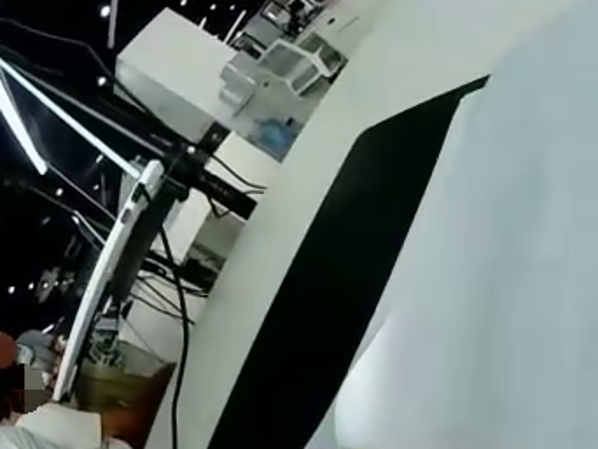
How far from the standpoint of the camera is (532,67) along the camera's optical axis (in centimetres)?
14.1

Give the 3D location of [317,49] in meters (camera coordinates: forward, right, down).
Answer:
(2.888, 0.121, -1.496)

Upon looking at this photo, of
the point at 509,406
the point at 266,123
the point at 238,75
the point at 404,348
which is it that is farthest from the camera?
the point at 266,123

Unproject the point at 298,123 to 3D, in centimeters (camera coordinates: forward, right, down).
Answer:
(371.7, -2.2, -105.1)

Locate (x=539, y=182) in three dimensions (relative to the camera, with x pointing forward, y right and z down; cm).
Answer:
(10.2, 7.7, -1.7)

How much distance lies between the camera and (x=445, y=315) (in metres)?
0.106

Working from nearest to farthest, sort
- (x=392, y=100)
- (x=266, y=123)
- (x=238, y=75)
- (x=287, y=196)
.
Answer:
(x=392, y=100)
(x=287, y=196)
(x=238, y=75)
(x=266, y=123)

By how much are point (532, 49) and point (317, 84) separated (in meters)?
3.131

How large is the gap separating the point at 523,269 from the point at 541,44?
13.8 centimetres

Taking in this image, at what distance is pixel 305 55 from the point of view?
109.76 inches

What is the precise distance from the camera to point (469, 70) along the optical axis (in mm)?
194

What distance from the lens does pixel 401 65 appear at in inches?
12.09

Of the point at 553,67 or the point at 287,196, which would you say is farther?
the point at 287,196

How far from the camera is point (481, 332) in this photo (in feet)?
0.293

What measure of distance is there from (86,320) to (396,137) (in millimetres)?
333

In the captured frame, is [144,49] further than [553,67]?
Yes

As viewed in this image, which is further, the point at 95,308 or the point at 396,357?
the point at 95,308

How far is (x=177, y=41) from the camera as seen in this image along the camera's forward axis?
4.012 m

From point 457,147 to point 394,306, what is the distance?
0.081m

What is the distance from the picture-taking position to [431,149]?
17.5 cm

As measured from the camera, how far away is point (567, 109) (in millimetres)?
106

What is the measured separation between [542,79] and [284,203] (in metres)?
0.244

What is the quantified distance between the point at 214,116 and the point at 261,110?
56.5 cm
